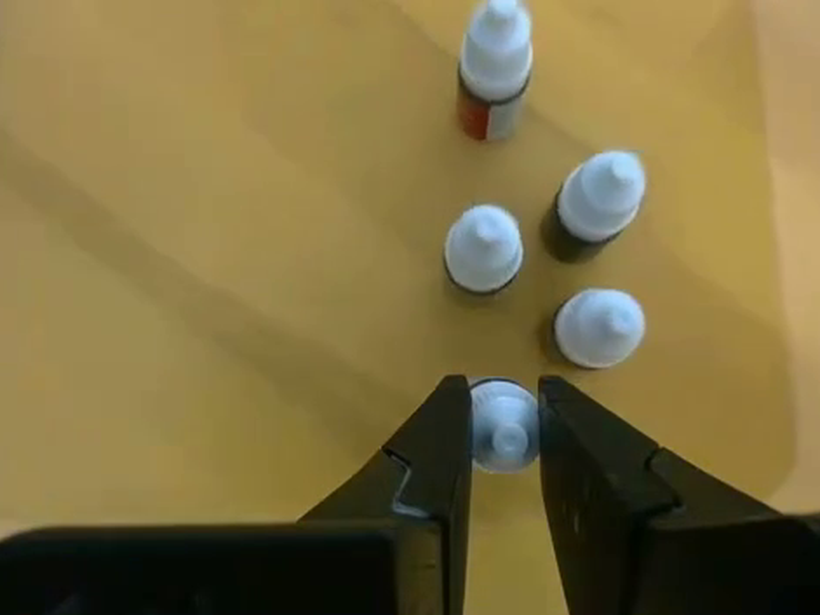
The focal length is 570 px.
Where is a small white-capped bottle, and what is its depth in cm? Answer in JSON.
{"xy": [495, 54], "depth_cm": 13.0}
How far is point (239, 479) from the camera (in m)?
0.154
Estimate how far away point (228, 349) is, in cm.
15.9
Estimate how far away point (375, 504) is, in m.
0.061
